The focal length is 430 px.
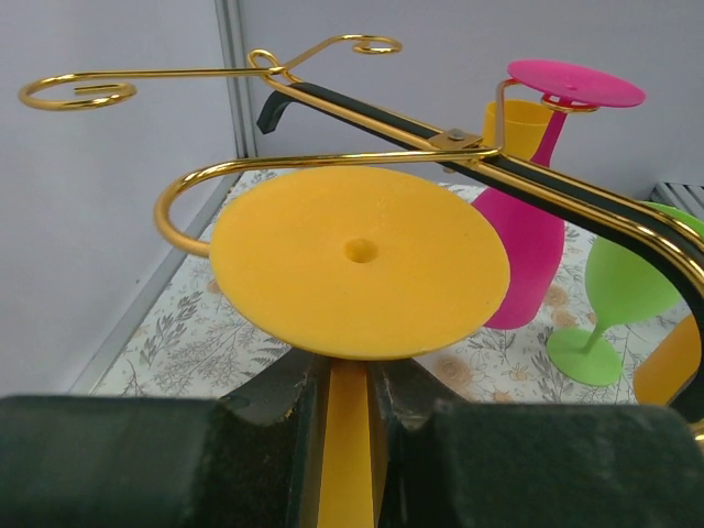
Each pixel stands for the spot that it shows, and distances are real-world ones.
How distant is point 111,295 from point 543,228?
1.426ft

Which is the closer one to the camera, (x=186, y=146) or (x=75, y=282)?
(x=75, y=282)

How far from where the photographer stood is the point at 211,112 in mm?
660

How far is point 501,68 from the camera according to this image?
650 millimetres

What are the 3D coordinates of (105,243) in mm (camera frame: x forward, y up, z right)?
(444, 27, -261)

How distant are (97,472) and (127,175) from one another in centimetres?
50.8

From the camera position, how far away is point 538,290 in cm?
30.6

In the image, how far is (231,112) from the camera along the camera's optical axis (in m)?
0.73

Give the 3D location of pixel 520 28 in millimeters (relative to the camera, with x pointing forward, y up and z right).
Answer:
(612, 350, 240)

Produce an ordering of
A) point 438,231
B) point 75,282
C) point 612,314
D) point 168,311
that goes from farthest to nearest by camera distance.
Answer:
1. point 168,311
2. point 75,282
3. point 612,314
4. point 438,231

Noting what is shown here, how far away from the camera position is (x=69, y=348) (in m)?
0.41

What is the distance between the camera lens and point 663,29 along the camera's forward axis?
592mm

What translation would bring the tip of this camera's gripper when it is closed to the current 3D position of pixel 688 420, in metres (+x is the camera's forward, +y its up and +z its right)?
(0.011, -0.039, 0.130)

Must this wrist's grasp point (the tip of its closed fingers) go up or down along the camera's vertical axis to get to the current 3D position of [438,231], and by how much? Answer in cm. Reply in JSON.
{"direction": "up", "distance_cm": 2.9}

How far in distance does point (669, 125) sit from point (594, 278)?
48.1cm

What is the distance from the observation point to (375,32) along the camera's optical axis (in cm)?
64.1

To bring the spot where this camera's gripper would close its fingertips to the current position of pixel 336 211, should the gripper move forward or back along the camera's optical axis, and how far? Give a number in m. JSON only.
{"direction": "back", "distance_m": 0.030}

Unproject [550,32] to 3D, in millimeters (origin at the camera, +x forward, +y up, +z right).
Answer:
(610, 343, 283)

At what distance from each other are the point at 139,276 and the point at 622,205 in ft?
1.67

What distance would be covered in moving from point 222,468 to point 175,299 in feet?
1.62

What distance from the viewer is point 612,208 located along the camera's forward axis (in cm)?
14.9

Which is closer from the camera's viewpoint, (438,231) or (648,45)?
(438,231)

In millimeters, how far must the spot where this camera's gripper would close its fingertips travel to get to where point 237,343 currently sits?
328

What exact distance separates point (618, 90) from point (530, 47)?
0.47 metres

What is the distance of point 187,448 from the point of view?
32mm

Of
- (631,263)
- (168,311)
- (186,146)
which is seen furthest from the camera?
(186,146)

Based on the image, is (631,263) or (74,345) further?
(74,345)
